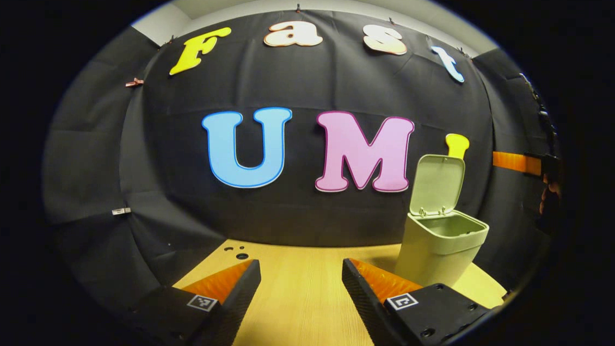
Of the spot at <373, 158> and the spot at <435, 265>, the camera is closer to the spot at <435, 265>.
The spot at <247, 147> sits 557 millimeters from the camera.
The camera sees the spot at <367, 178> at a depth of 589 millimeters.
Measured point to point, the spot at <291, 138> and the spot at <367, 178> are 299 millimeters apart.
